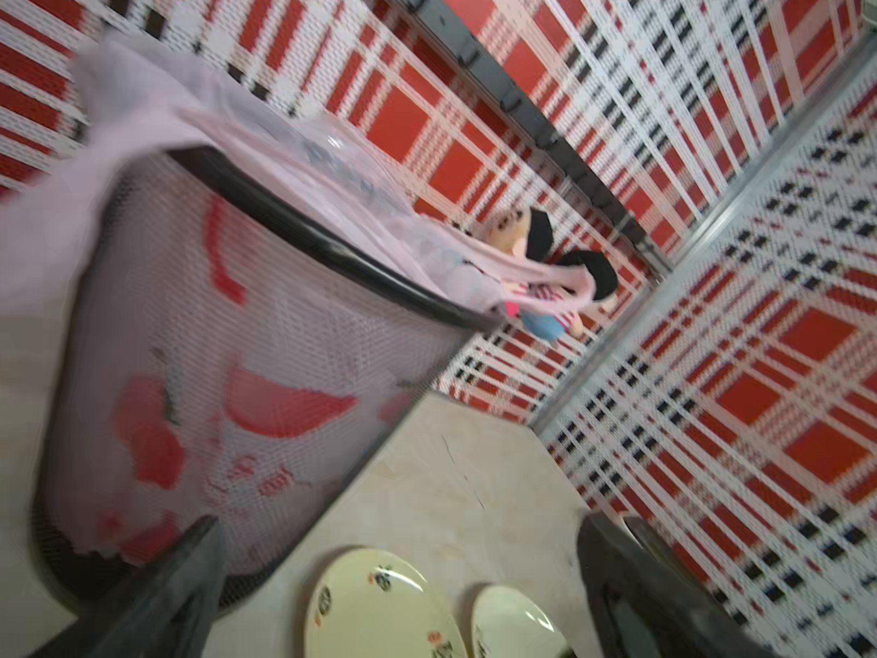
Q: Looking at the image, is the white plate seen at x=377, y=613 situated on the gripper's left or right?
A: My answer: left.
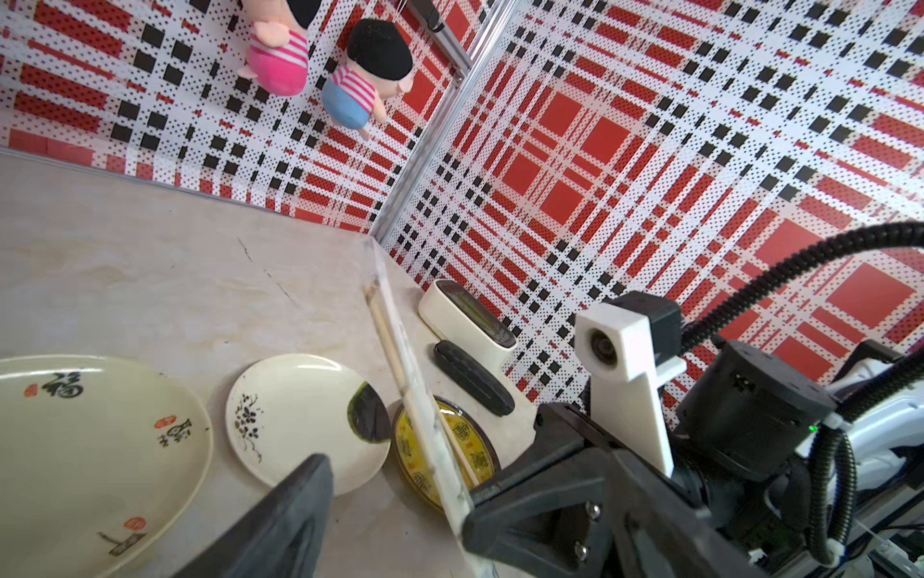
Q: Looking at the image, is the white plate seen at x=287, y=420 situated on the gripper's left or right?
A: My answer: left.
